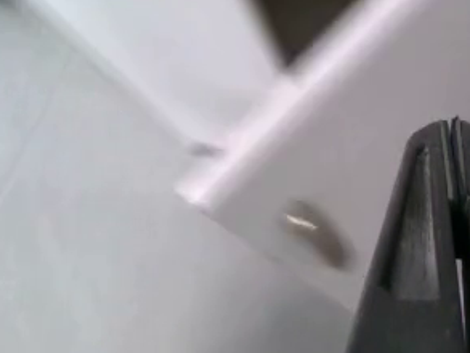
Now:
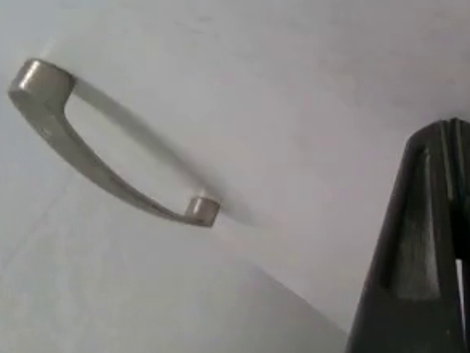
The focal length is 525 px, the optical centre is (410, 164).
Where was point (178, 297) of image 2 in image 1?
[157, 213]
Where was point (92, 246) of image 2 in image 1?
[66, 184]
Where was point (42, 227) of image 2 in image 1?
[12, 176]
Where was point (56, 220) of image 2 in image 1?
[25, 168]
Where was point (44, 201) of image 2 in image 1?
[8, 154]
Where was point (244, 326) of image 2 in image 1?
[221, 225]
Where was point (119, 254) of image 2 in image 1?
[94, 187]
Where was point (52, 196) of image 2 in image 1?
[15, 148]
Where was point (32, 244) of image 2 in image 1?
[6, 192]
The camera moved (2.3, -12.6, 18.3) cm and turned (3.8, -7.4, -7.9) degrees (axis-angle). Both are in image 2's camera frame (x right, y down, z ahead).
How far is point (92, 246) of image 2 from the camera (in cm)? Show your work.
Same point in image 1: (66, 184)
Lens distortion: small
Corrected for the turn = (66, 184) rotated by (-3.8, 7.4, 7.9) degrees = (153, 176)
Parallax in y = 176 - 246 = -70 px
Pixels from centre = 176 - 164 = 12 px
Depth = (focal length * move down - pixels from centre * move ahead) / parallax = (525 * (-12.6) - 12 * 18.3) / (-70) = (-6615 - 219.6) / (-70) = -6834.6 / (-70) = 97.6 cm
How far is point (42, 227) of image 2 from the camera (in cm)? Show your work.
Same point in image 1: (12, 176)
Lens distortion: small
Corrected for the turn = (12, 176) rotated by (-3.8, 7.4, 7.9) degrees = (109, 162)
Parallax in x = 109 - 42 = 67 px
Pixels from centre = 109 - 410 = -301 px
Depth = (focal length * move right - pixels from centre * move ahead) / parallax = (525 * 2.3 - (-301) * 18.3) / 67 = (1207.5 - (-5508.3)) / 67 = 6715.8 / 67 = 100.2 cm
